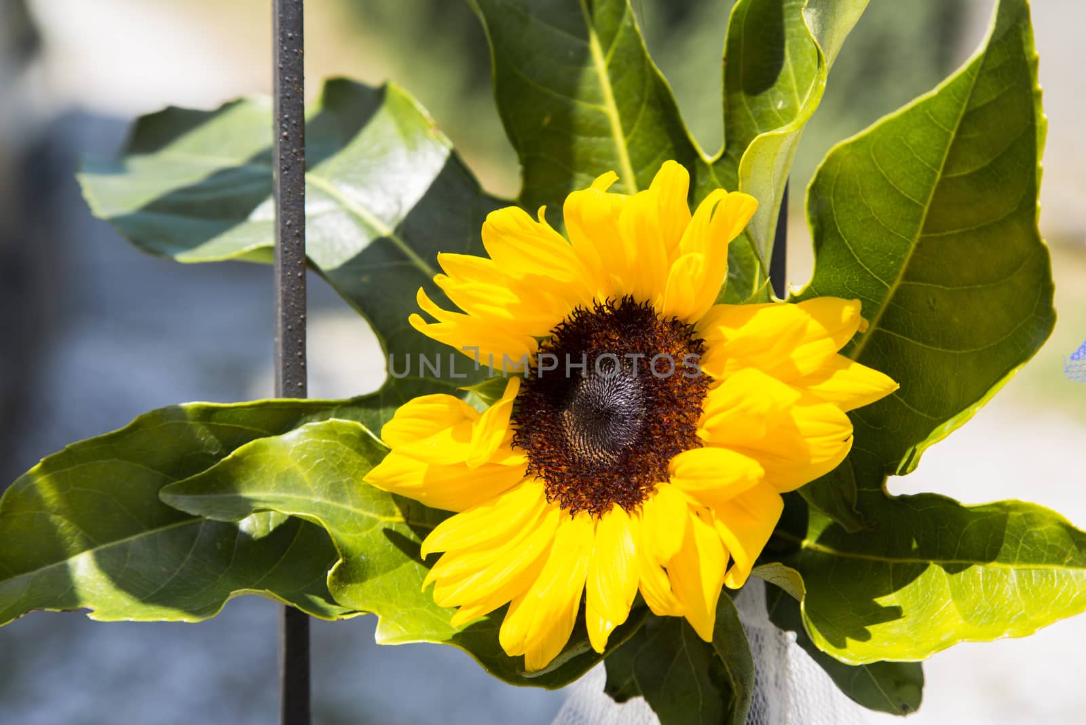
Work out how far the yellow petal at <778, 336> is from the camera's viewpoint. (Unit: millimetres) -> 297
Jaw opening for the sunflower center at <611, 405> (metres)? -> 0.049
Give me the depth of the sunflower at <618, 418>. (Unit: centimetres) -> 33.3
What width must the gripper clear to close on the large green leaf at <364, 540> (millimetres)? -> 41
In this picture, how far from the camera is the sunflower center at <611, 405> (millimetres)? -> 336
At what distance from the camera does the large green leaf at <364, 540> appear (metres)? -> 0.336
